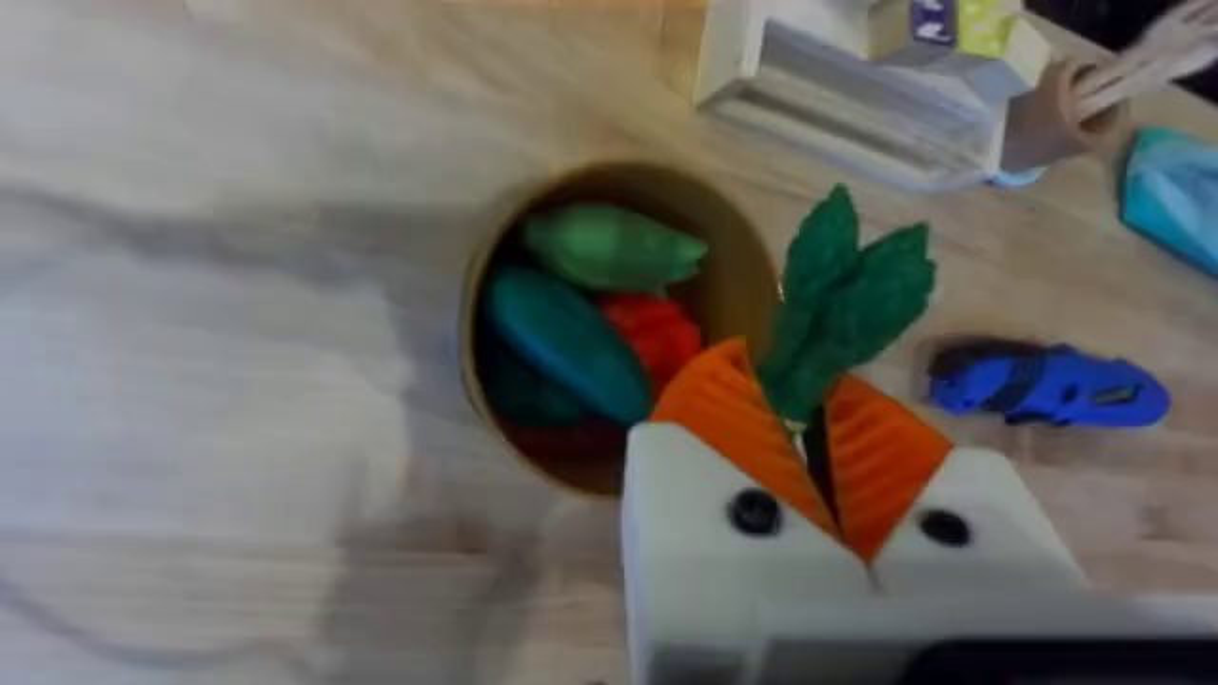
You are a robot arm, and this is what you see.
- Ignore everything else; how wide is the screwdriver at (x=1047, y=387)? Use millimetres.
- 53 millimetres, roughly.
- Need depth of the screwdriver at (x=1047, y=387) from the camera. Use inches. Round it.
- Somewhere near 18 inches.
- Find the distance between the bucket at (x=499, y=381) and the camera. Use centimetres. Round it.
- Roughly 28 centimetres.
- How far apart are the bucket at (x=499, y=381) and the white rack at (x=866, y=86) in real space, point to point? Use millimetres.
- Roughly 269 millimetres in a straight line.
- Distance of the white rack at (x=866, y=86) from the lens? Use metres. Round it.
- It's roughly 0.39 metres from the lens.
